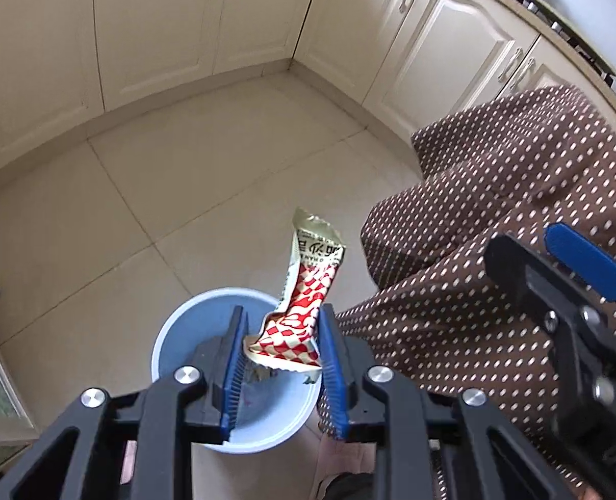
Can the camera see the light blue bin right now? Yes or no? Yes
Give me the range from the camera to the crumpled snack wrapper. [centimeters] Number only. If it isn't there, say not visible. 12.9
